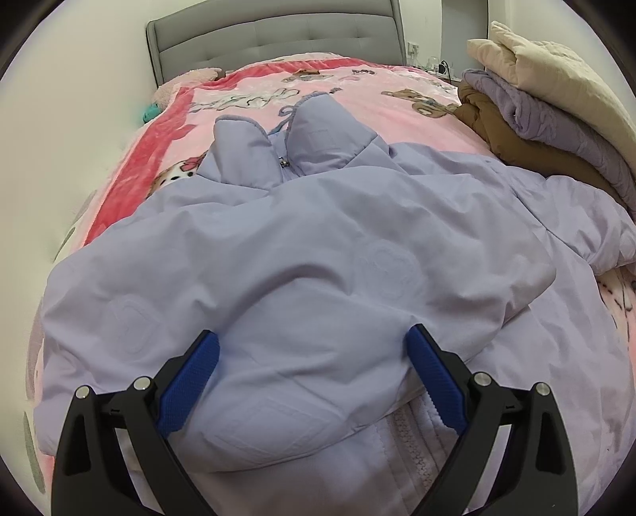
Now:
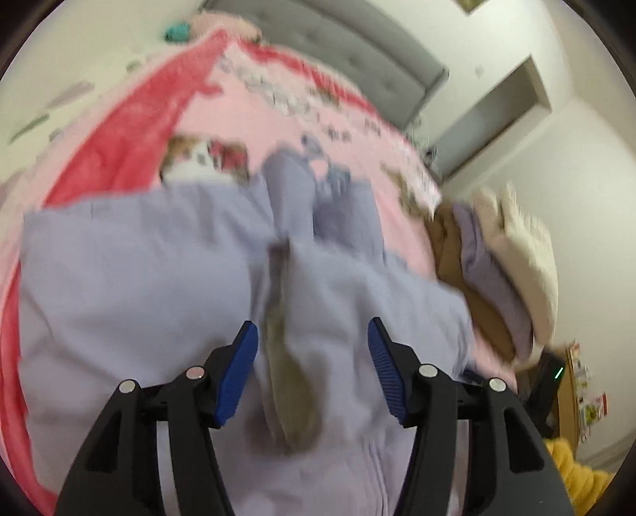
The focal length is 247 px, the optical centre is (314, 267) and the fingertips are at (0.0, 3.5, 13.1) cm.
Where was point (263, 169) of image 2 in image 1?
[211, 148]
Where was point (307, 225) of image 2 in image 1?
[255, 164]
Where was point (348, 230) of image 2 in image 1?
[311, 139]
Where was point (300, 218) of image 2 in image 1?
[243, 162]
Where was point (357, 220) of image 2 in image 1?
[315, 124]
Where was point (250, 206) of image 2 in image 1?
[201, 179]
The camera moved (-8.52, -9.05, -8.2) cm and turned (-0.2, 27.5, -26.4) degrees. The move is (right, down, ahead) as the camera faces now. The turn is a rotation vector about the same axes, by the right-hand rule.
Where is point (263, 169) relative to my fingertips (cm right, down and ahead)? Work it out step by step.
Same point in image 1: (211, 148)
Lens distortion: too large to triangulate
Depth ≈ 25.5 cm
Right of the camera ≈ -5.6 cm
Down from the camera ≈ -10.9 cm
Offset = (right, down, depth) - fingertips = (-5.6, -10.9, 25.5) - (0.0, 3.5, 13.1) = (-5.6, -14.4, 12.4) cm
If I closed now, would that point be between the fingertips? no
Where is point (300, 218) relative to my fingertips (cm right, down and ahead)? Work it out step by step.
Same point in image 1: (243, 162)
Lens distortion: too large to triangulate
Depth ≈ 24.6 cm
Right of the camera = (x - centre x) * depth / focal length = (300 - 314) * 24.6 / 247 = -1.4 cm
Down from the camera = (y - centre y) * depth / focal length = (218 - 267) * 24.6 / 247 = -4.9 cm
Offset = (right, down, depth) - fingertips = (-1.4, -4.9, 24.6) - (0.0, 3.5, 13.1) = (-1.4, -8.4, 11.5) cm
If I closed now, would that point be between the fingertips? no
